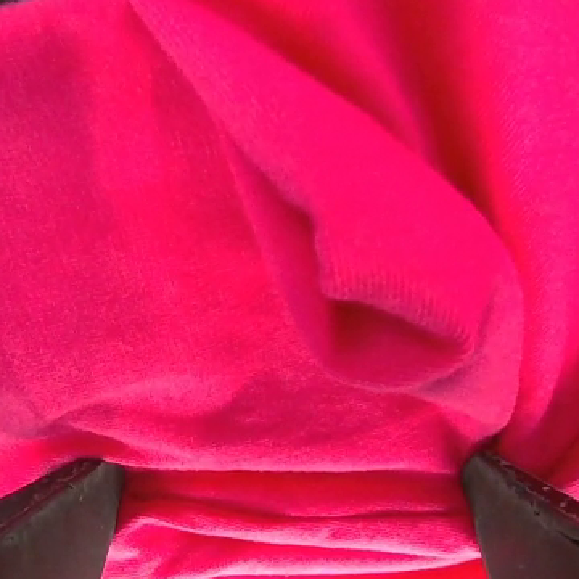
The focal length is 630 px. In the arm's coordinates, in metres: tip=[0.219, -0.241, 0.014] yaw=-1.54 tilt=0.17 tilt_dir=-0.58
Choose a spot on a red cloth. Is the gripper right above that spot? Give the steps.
Red cloth: pixel (269, 250)
Going straight down, the gripper lands at: (290, 465)
Gap right in the picture: about -0.004 m
Gap up in the picture: about 0.060 m
Picture right, in the arm's axes = (cos(yaw), sin(yaw)) = (cos(-1.54), sin(-1.54)) = (0.031, -1.000)
Picture up, in the arm's axes = (-sin(yaw), cos(yaw)) = (1.000, 0.031)
Move = gap right * picture right + gap up * picture up = -0.004 * (0.031, -1.000) + 0.060 * (1.000, 0.031) = (0.060, 0.006) m
Goal = tip + move = (0.219, -0.241) + (0.060, 0.006) = (0.279, -0.235) m
Distance to move = sqrt(0.060^2 + 0.006^2) = 0.060 m
Lined up (within 0.02 m)? 0.060 >= 0.02, so no
